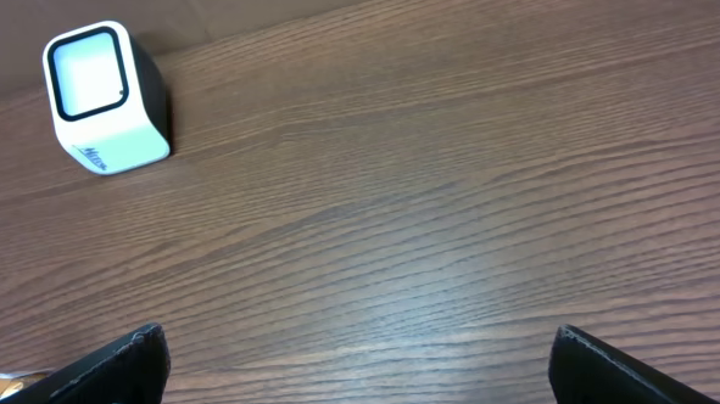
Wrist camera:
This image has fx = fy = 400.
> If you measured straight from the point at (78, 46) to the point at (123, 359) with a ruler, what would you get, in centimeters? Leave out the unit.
41.4
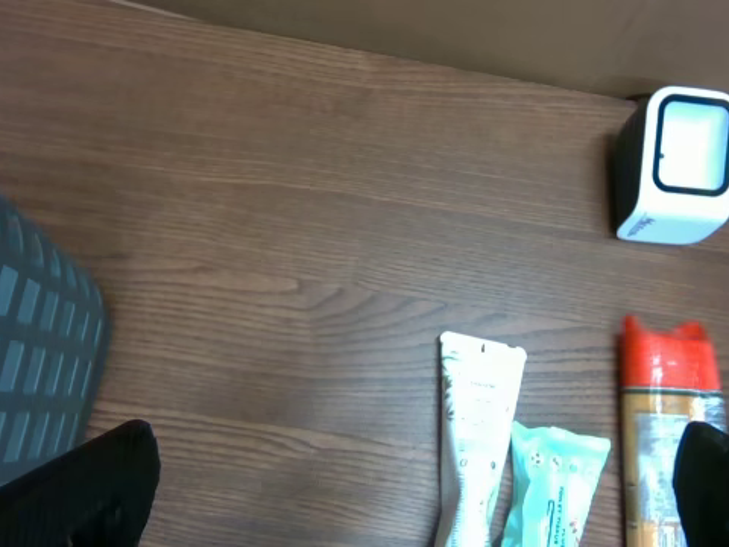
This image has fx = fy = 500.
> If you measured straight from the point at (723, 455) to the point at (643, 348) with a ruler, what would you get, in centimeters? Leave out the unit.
37.0
